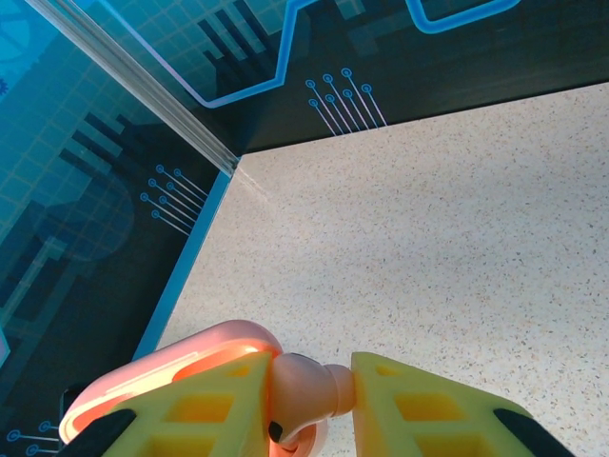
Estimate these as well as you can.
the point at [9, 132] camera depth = 604 mm
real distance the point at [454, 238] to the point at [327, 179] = 273 mm
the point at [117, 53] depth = 713 mm
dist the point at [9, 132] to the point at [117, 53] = 245 mm
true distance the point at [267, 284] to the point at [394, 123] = 364 mm
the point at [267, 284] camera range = 638 mm
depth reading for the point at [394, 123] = 669 mm
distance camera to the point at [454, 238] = 493 mm
